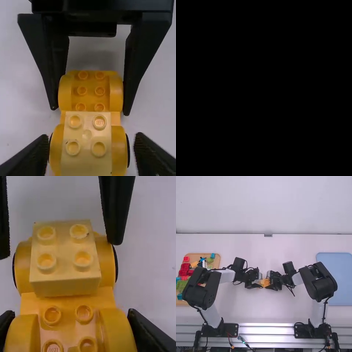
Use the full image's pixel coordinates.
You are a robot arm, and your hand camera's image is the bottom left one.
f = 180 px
the pale yellow block @ (x=65, y=251) less than 0.02 m from the end effector fingertips
Reply YES or NO. NO
